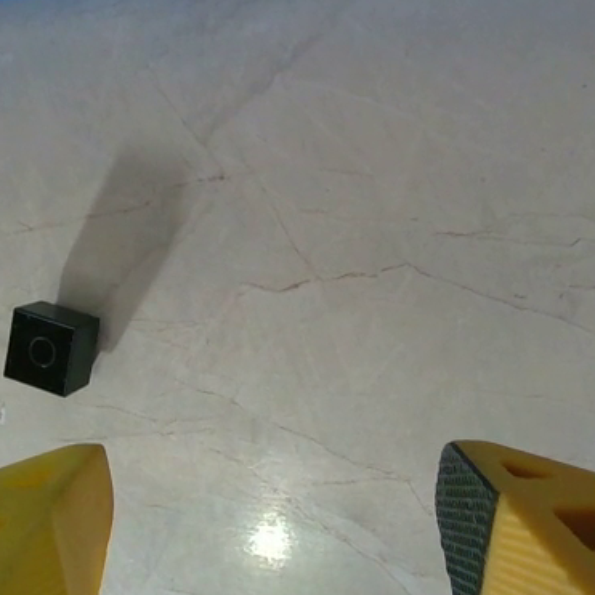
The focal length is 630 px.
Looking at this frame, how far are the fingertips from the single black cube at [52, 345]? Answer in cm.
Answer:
That's about 19.4 cm.
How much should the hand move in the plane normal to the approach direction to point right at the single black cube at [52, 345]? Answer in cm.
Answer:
Move the gripper 9.2 cm left and 8.4 cm down.
